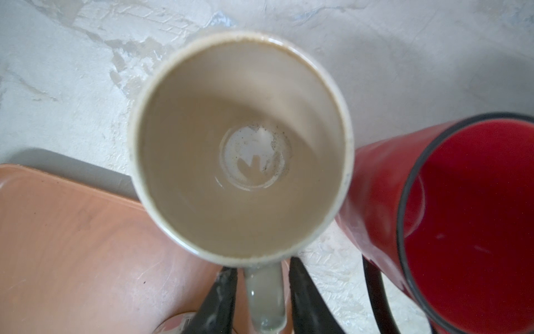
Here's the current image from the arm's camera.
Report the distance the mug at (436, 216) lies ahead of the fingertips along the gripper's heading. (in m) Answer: 0.048 m
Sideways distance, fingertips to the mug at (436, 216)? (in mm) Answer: 133 mm right
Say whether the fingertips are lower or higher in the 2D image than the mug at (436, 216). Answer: lower
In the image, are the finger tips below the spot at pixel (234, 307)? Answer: no
